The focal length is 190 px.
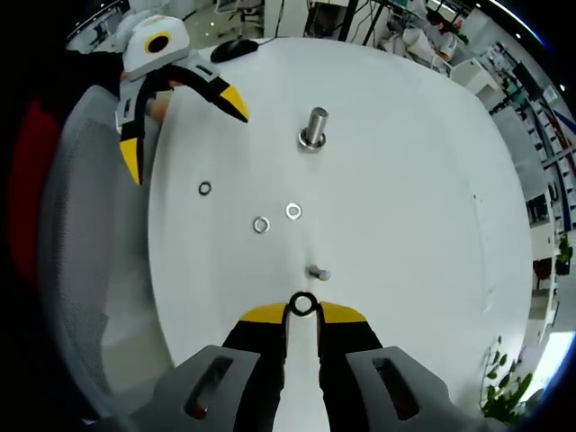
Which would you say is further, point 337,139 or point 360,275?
point 337,139

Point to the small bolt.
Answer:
(317,274)

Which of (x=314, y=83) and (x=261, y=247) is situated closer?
(x=261, y=247)

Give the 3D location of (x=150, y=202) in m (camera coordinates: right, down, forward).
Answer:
(-0.202, -0.025, 0.213)

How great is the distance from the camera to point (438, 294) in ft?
0.727

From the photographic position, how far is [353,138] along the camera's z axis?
0.260 metres

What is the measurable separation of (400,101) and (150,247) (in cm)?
51.3

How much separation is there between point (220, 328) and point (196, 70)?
30.7cm

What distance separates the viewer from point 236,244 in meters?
0.213

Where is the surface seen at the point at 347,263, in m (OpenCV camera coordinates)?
(0.064, 0.052, 0.219)

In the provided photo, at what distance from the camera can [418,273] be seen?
225 millimetres

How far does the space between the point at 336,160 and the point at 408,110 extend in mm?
236

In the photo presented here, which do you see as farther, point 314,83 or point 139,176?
point 314,83

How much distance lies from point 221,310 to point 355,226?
0.192m

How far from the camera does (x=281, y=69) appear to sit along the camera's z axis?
0.286 m

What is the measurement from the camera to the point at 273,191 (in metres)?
0.230

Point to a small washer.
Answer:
(294, 303)

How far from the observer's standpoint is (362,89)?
292 mm

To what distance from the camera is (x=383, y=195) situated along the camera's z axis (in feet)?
0.799
